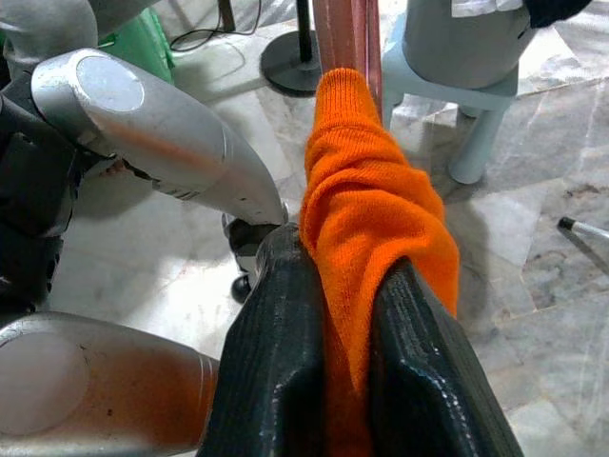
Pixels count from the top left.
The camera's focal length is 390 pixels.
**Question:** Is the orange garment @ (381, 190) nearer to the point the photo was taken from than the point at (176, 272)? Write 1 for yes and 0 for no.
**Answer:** 1

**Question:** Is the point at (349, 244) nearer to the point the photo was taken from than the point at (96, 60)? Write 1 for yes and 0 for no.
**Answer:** 1

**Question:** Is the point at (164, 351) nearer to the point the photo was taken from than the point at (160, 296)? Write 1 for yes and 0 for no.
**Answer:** 1

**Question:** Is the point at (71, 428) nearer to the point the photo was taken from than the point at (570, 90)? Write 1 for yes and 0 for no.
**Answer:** 1

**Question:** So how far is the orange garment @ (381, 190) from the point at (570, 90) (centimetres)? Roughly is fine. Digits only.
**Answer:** 140

